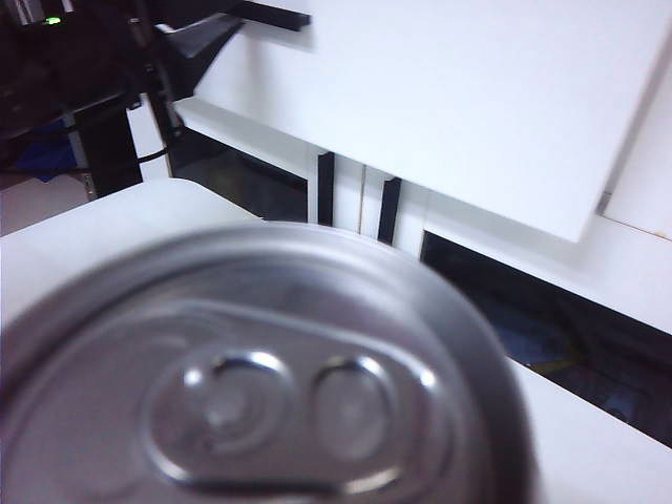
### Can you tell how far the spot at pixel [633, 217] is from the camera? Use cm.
About 32.5 cm from the camera.

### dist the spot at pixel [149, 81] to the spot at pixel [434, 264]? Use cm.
That's roughly 28.6 cm.

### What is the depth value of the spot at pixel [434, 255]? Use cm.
About 45.2 cm from the camera.

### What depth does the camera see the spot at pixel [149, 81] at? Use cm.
It's about 33.6 cm away.

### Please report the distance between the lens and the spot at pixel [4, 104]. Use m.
It's about 0.272 m away.

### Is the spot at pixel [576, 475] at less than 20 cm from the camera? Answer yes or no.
no

